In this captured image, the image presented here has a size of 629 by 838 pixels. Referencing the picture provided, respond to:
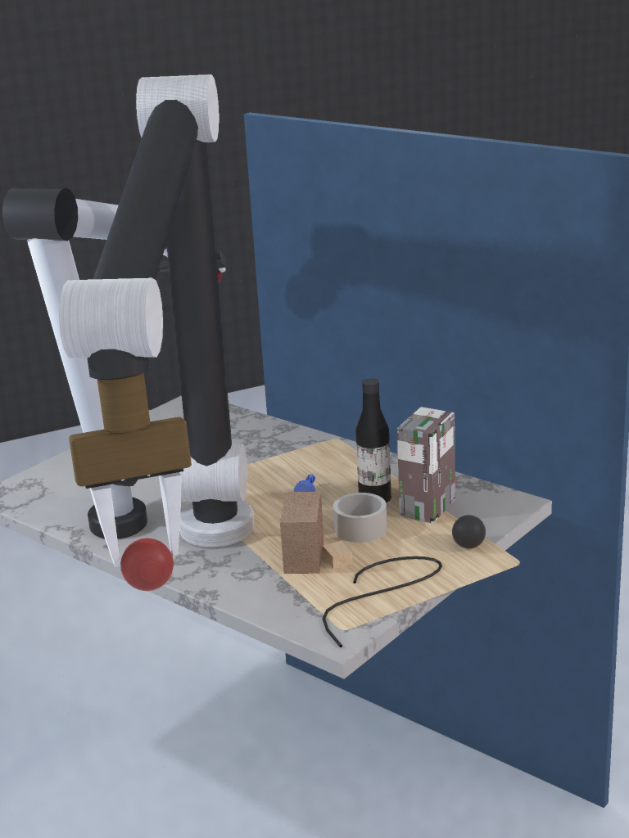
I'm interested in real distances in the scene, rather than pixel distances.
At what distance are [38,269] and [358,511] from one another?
2.303 feet

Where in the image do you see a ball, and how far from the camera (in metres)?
(468,531), 2.080 metres

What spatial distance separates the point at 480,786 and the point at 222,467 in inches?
47.27

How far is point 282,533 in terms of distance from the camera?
204.0 centimetres

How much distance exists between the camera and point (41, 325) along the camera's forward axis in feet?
15.173

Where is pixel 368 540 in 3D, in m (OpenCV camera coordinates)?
(0.093, 0.209, 2.152)

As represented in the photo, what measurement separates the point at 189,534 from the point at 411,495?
0.393 metres

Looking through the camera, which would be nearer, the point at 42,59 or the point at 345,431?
the point at 345,431

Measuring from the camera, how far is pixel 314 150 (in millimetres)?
2652

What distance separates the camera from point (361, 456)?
2238 mm

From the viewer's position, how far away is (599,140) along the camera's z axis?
17.457 feet

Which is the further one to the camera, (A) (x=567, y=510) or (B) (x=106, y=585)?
(B) (x=106, y=585)

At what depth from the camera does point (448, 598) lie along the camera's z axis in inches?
113.04

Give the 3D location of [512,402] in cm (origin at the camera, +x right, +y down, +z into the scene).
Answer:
(40.3, -3.4, 255.3)

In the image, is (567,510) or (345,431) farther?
(345,431)

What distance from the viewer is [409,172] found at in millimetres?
2514

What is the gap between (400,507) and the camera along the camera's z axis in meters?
2.219

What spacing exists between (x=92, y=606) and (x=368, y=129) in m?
1.763
